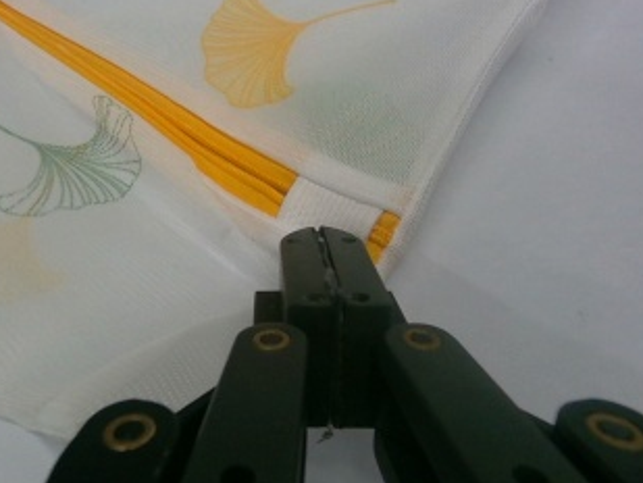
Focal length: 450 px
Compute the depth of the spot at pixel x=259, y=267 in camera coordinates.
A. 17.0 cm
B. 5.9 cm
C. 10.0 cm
C.
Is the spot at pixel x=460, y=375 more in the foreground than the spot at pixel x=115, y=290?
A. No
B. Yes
B.
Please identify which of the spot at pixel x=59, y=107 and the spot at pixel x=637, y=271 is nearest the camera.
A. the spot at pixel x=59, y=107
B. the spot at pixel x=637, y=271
B.
